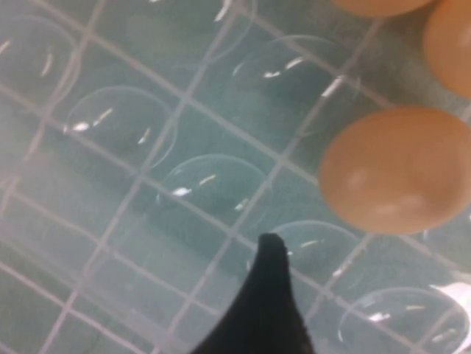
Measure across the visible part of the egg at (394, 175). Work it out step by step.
Real size ≈ 4.2 cm
Opposite edges: (394, 108), (394, 233)
Size in the image = 233 − 108 = 125 px
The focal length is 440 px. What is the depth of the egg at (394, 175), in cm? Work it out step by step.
Distance = focal length × real size / size in the image = 440 × 4.2 / 125 = 14.8 cm
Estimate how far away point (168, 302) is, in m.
0.21
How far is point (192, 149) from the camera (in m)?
0.19
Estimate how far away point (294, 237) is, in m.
0.19
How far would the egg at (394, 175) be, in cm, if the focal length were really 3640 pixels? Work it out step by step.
Distance = focal length × real size / size in the image = 3640 × 4.2 / 125 = 122.3 cm
